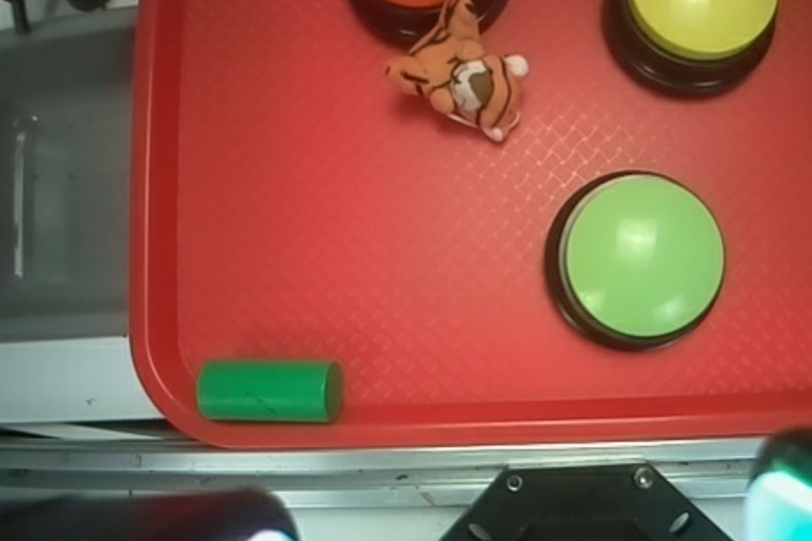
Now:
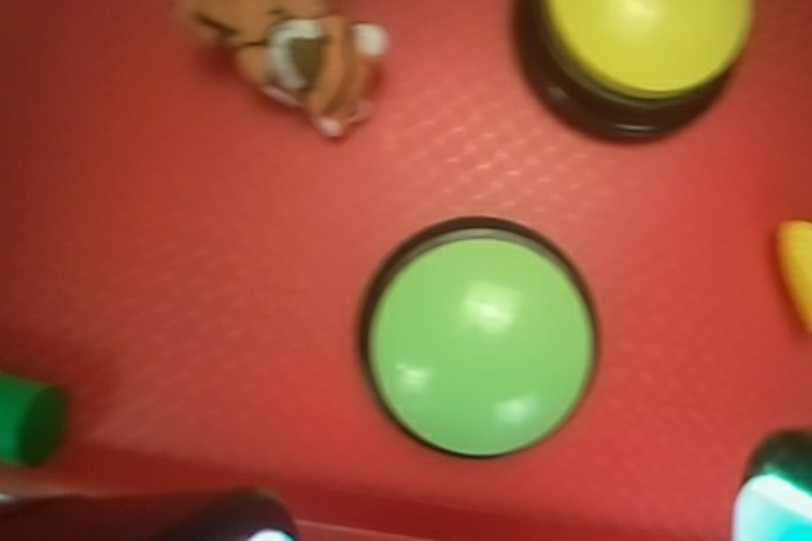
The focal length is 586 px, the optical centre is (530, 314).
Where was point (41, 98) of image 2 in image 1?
[282, 160]
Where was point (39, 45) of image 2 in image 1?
[270, 123]
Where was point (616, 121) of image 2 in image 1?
[697, 81]
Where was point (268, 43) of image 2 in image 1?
[454, 82]
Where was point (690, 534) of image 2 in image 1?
out of view
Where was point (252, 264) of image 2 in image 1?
[458, 244]
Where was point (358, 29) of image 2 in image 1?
[507, 60]
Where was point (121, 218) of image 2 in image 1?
[359, 232]
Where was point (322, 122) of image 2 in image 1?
[493, 131]
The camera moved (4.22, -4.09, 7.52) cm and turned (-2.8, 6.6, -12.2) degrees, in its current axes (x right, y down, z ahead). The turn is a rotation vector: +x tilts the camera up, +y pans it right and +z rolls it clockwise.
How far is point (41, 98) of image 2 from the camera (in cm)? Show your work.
Same point in image 1: (282, 160)
Lens distortion: too large to triangulate
Depth by eye ≈ 19.7 cm
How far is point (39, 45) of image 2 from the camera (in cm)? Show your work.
Same point in image 1: (270, 123)
Lens distortion: too large to triangulate
Depth by eye ≈ 19.6 cm
